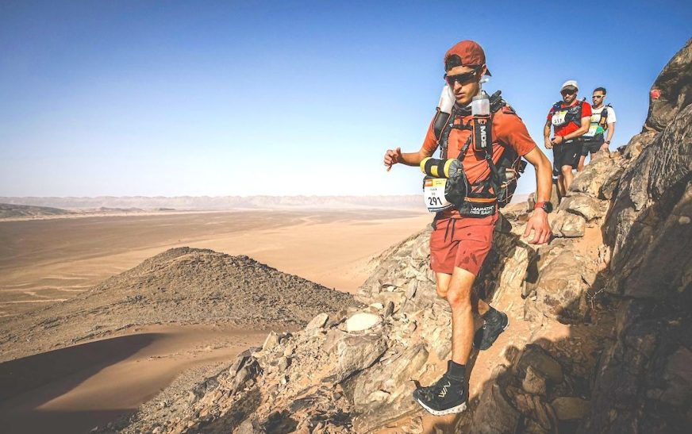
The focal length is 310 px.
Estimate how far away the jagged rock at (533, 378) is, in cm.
260.7
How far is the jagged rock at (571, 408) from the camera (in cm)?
235.5
